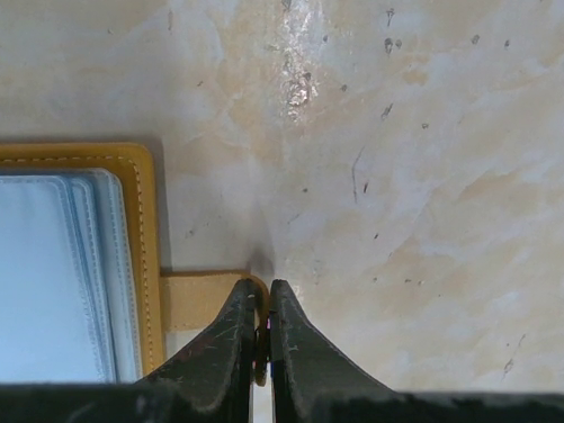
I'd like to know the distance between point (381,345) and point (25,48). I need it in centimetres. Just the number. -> 14.9
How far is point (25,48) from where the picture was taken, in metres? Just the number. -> 0.107
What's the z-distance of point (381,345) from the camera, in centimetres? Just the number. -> 18.4
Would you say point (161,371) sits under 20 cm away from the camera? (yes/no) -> Yes
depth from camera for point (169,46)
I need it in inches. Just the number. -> 4.5
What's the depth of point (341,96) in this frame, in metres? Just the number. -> 0.130
